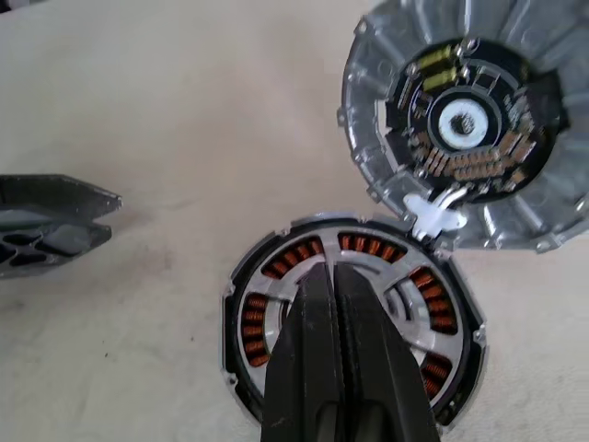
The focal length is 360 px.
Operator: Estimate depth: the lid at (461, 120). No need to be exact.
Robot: Close to 12 centimeters.
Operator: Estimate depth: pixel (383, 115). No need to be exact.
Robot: Close to 13 centimeters.
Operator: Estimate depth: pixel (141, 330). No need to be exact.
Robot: Close to 16 centimeters.
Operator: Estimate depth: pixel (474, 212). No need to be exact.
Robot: Close to 12 centimeters.
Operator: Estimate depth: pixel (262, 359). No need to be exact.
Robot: Close to 12 centimeters.
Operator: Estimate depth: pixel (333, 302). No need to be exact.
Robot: Close to 8 centimeters.
